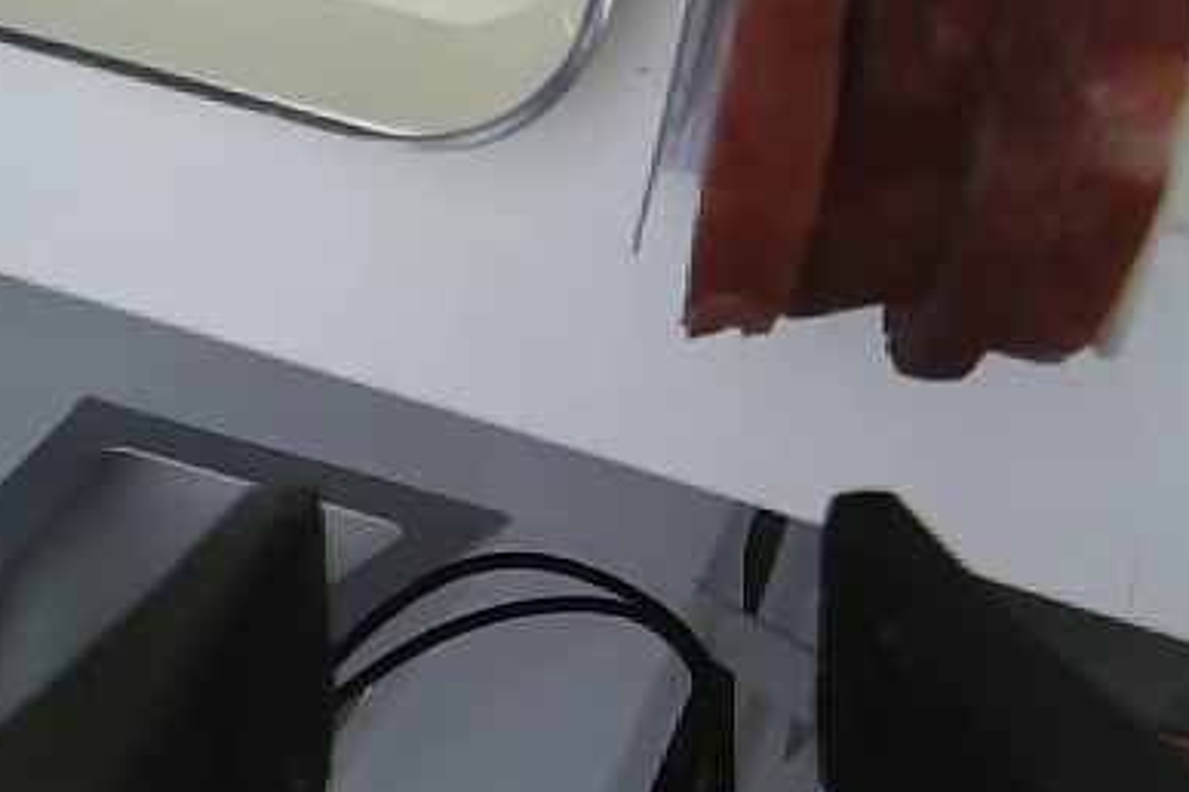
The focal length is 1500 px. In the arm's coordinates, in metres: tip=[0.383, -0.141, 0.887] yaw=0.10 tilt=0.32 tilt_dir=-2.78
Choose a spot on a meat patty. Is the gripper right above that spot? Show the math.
Meat patty: pixel (784, 69)
Where the gripper would land: (720, 284)
Gap right in the image ≈ 0.005 m
Gap up in the image ≈ 0.026 m
Image right, in the arm's axes = (cos(yaw), sin(yaw)) = (cos(0.10), sin(0.10)) = (0.995, 0.100)
Image up, in the arm's axes = (-sin(yaw), cos(yaw)) = (-0.100, 0.995)
Move = gap right × image right + gap up × image up = 0.005 × (0.995, 0.100) + 0.026 × (-0.100, 0.995) = (0.002, 0.026) m
New position = tip + move = (0.383, -0.141) + (0.002, 0.026) = (0.385, -0.115) m
Length of the move = √(0.002² + 0.026²) = 0.026 m
Lined up (within 0.02 m)? 0.026 ≥ 0.02, so no
